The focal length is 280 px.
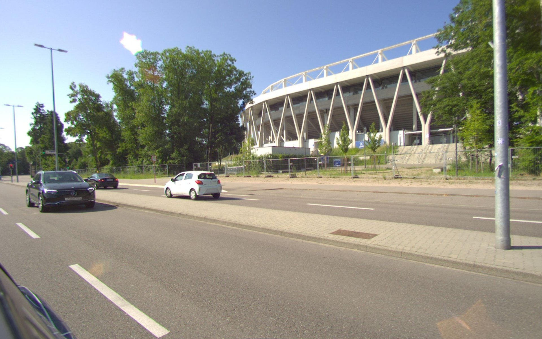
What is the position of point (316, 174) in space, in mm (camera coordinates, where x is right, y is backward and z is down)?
(5814, -33356, 699)

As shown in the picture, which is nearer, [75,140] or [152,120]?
[152,120]

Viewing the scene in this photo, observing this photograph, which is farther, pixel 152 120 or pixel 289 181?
pixel 152 120

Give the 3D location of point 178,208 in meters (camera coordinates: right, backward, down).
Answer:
(-3.29, -10.55, 1.44)

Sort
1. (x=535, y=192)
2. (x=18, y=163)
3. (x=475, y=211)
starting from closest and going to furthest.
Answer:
(x=475, y=211), (x=535, y=192), (x=18, y=163)

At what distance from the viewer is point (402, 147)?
5864cm

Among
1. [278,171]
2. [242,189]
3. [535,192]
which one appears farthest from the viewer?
[278,171]

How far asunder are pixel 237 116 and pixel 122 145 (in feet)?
78.9

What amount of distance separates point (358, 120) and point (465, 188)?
186 ft

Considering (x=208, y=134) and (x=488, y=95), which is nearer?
(x=488, y=95)

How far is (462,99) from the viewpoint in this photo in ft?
92.2

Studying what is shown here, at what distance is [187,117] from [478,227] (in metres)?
48.6

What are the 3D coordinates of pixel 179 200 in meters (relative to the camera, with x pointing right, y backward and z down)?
(-4.11, -13.27, 1.48)

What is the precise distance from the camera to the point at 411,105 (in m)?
71.0

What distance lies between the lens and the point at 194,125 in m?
48.9

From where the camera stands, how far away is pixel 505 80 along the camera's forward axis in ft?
15.0

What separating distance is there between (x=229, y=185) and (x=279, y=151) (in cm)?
2826

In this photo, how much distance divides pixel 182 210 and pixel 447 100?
3071 centimetres

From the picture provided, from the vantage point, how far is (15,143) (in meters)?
45.5

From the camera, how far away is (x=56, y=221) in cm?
889

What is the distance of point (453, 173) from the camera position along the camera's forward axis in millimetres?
23044

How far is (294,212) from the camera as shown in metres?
8.90

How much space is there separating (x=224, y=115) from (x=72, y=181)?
48515 millimetres
